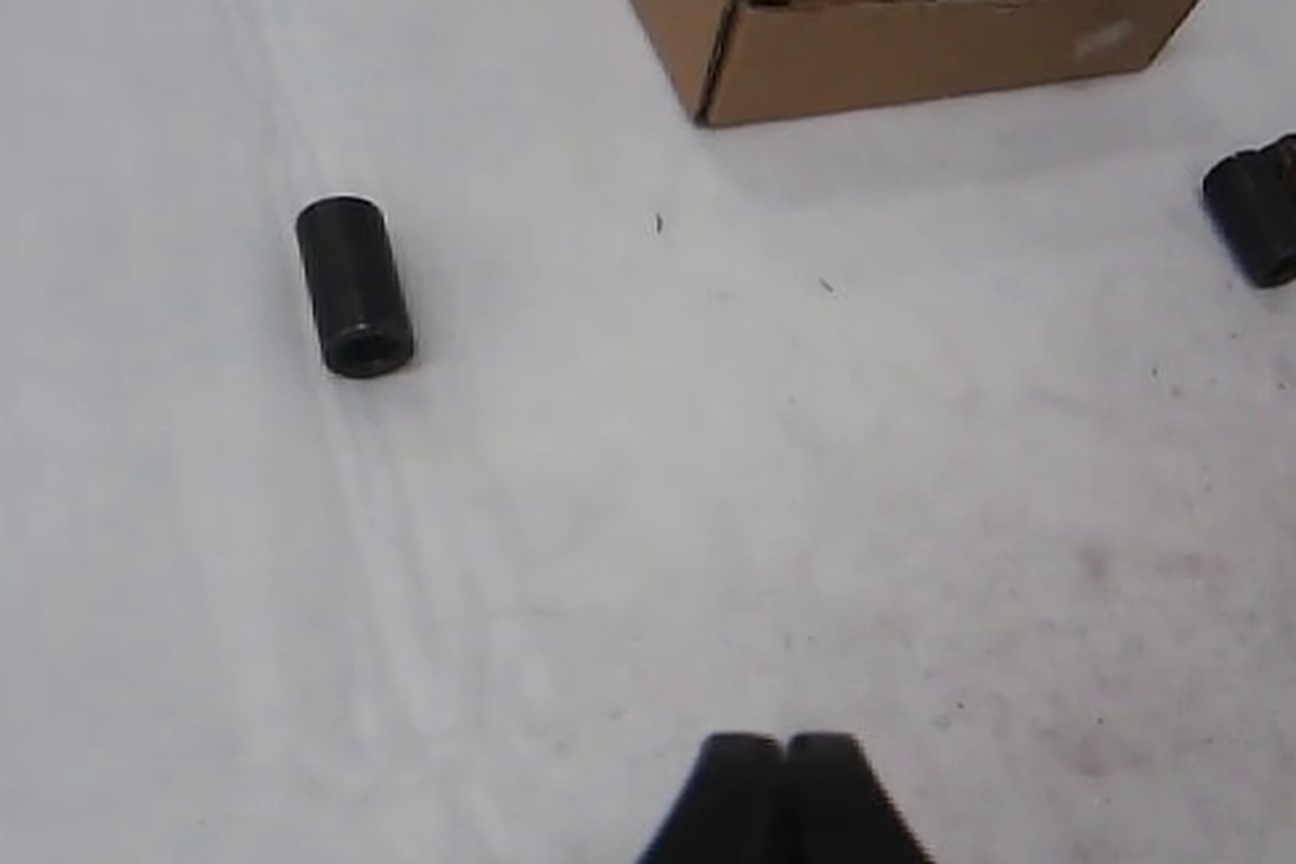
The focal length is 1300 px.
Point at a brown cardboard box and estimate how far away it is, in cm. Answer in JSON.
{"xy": [1098, 17], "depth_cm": 35.1}
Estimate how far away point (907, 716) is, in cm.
26.2
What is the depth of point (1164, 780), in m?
0.270
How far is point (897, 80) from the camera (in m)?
0.340
